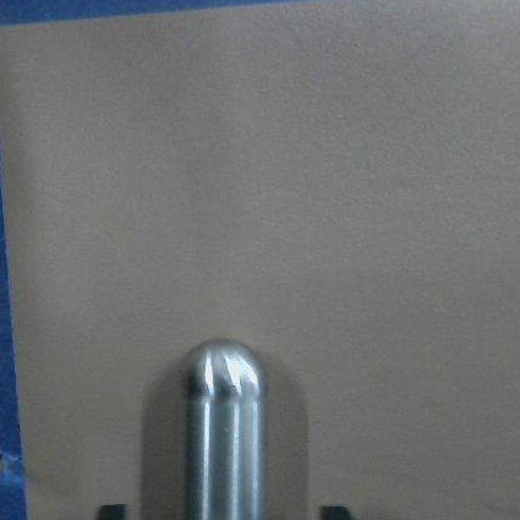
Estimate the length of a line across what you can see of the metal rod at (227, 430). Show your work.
Physical size ≈ 2.2 cm
Opposite edges: (187, 430), (264, 430)
Size in pixels = 264 - 187 = 77 px
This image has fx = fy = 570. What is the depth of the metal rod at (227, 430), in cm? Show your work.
Distance = focal length * physical size / size in pixels = 570 * 2.2 / 77 = 16.3 cm
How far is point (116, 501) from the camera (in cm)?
16.8
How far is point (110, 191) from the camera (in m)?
0.162
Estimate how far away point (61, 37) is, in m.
0.161
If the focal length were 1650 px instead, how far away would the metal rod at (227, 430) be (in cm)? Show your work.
Distance = focal length * physical size / size in pixels = 1650 * 2.2 / 77 = 47.1 cm
